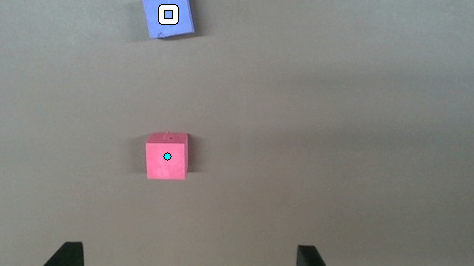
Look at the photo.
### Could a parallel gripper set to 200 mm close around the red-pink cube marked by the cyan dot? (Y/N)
Y

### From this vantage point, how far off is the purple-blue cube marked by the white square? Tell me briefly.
505 mm.

